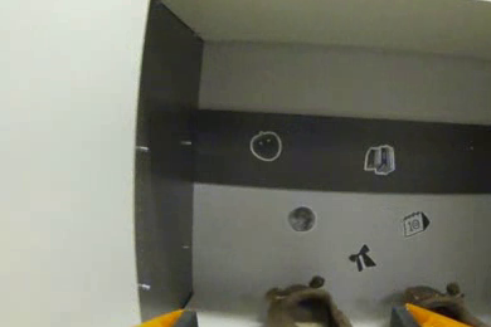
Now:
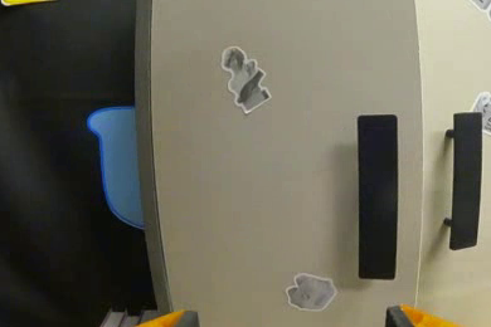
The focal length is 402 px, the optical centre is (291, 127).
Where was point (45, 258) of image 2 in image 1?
hidden
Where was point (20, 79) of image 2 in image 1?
hidden
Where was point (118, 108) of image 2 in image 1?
hidden
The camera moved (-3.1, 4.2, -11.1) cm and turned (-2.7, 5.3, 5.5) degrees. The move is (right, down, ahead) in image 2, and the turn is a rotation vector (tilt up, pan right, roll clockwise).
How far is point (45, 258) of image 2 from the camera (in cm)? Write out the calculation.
Match in image 1: hidden, so can't triangulate
Estimated depth ~ 76.2 cm
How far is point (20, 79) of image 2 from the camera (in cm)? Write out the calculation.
Match in image 1: hidden, so can't triangulate
Estimated depth ~ 76.2 cm
